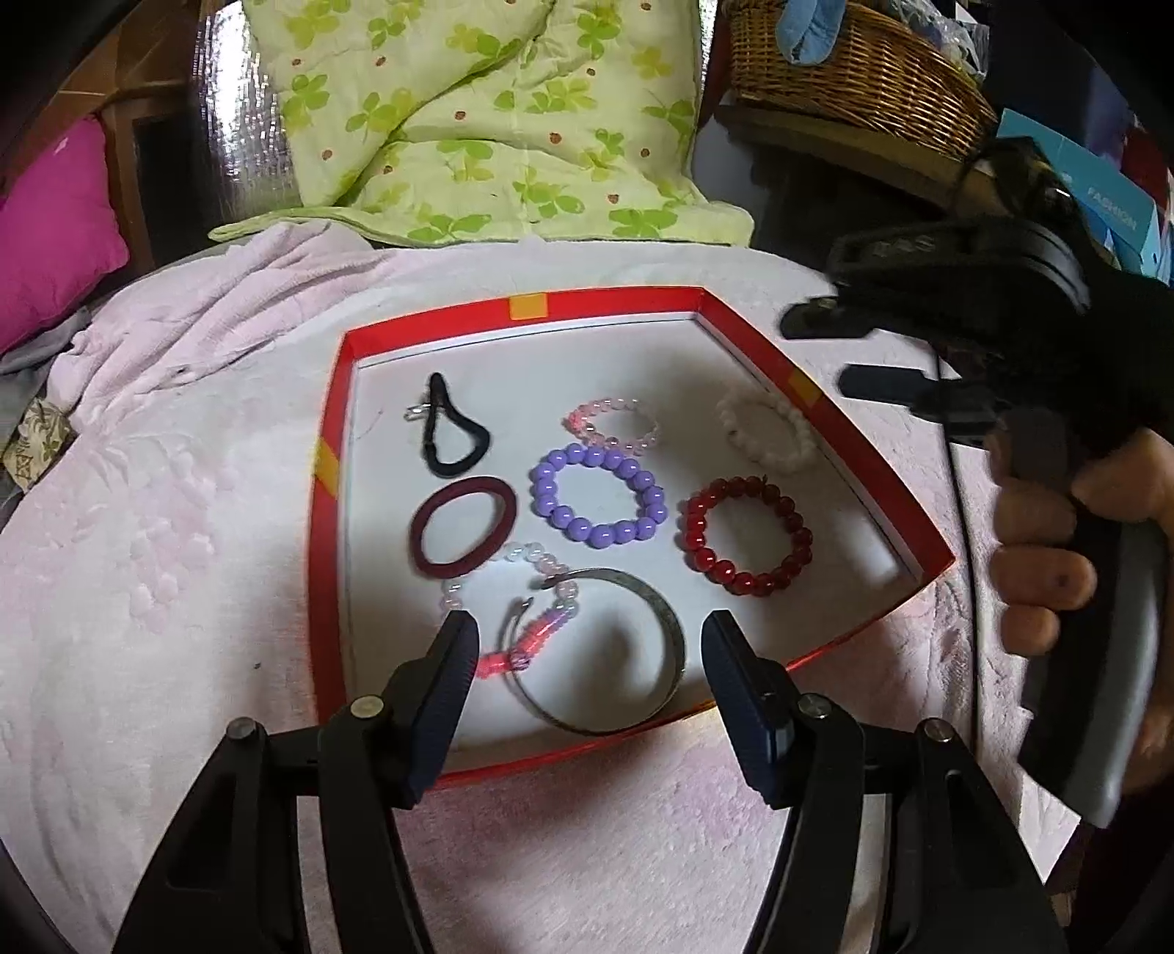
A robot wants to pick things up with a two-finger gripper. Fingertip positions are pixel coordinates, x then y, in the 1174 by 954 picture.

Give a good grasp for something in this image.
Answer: [[530, 734], [553, 806]]

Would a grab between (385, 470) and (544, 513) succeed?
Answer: No

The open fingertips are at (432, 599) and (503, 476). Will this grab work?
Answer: Yes

